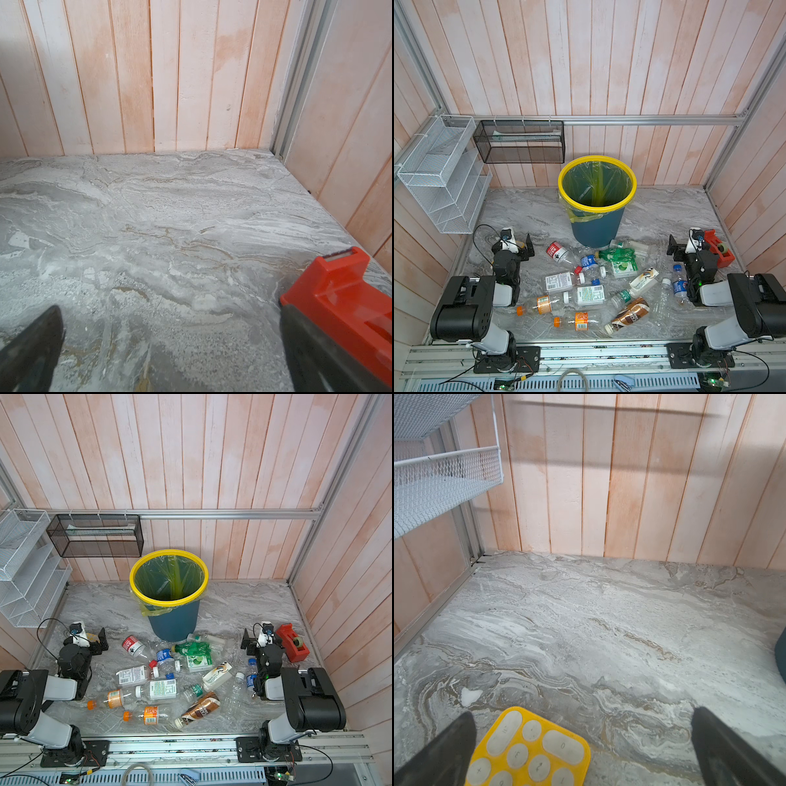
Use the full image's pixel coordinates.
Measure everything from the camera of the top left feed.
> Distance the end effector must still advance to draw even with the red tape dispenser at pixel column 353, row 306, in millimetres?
44 mm
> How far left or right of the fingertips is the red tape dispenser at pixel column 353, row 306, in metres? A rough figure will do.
right: 0.14 m
